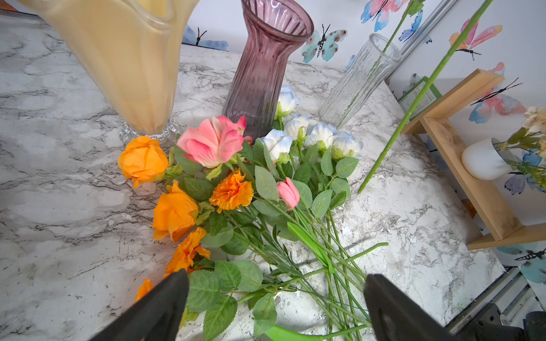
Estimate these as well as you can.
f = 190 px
After a horizontal flip of the image, would the purple vase sit on the right side of the orange rose seen at x=143, y=161?

no

To touch the purple vase and then the orange rose seen at x=143, y=161, should the gripper travel to the right or left?

left

